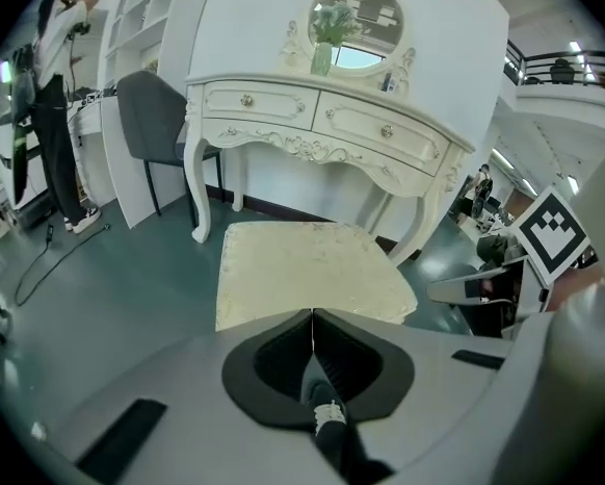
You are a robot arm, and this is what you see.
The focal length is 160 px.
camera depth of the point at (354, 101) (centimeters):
31.2
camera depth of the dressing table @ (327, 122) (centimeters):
36.6
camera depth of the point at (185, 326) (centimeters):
47.7
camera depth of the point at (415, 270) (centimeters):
98.7
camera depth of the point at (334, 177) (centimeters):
85.8
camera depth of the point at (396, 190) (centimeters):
40.8
